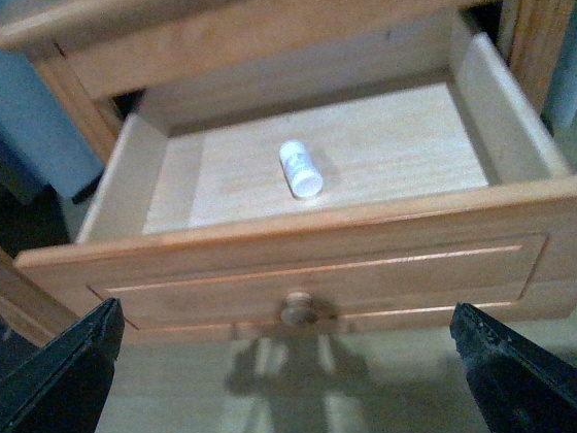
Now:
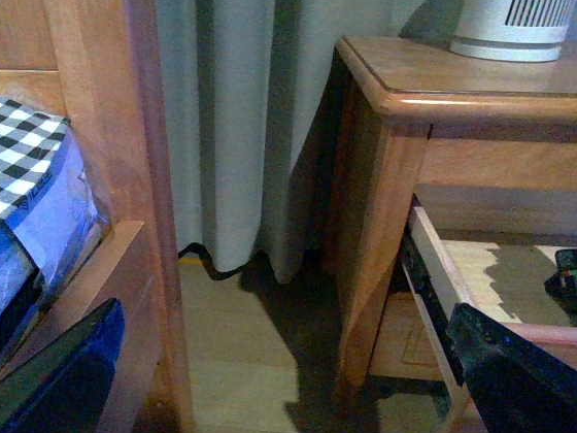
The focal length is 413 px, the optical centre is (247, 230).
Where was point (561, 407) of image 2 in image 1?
on the gripper
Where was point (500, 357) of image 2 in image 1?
on the gripper
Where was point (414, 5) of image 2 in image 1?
out of view
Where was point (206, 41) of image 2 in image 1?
out of view
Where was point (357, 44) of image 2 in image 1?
out of view
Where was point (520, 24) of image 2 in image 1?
out of view
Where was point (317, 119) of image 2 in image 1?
out of view
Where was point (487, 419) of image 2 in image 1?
on the gripper
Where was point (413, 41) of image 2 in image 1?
out of view
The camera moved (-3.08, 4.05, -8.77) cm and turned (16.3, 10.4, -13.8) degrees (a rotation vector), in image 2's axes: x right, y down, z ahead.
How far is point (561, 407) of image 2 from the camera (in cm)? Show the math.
Match in image 1: it moves with the camera, so can't triangulate
Depth ≈ 7.0 cm
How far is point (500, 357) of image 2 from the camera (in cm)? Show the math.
Match in image 1: it moves with the camera, so can't triangulate
Depth ≈ 8.3 cm
